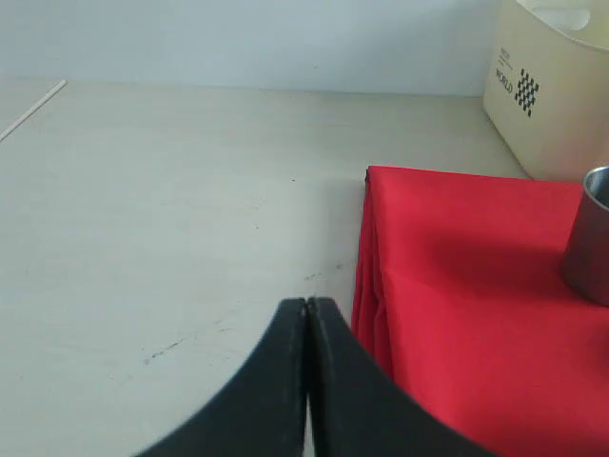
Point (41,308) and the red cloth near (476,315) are 30.2 cm apart.
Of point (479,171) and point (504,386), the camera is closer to point (504,386).
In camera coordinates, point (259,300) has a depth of 34.7 cm.
